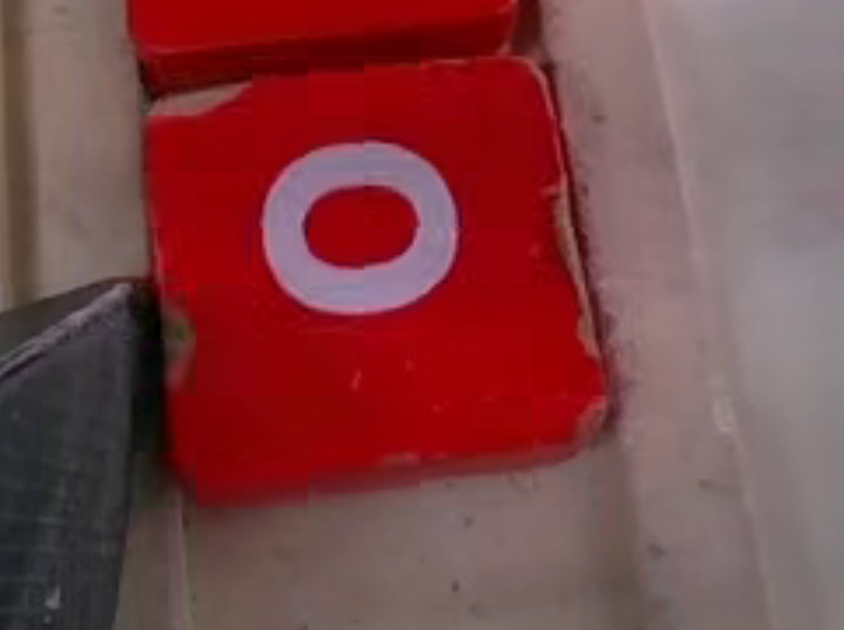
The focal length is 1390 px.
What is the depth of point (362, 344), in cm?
9.7
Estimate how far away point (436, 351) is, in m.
0.097
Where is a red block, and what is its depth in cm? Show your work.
Pixel: (372, 295)
Edge pixels: (163, 300), (572, 246)
Apparent size = √((572 - 163)² + (300 - 246)²) = 413 px
True size ≈ 2.9 cm
Depth = focal length · true size / apparent size = 1390 · 2.9 / 413 = 9.8 cm
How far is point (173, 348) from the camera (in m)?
0.097
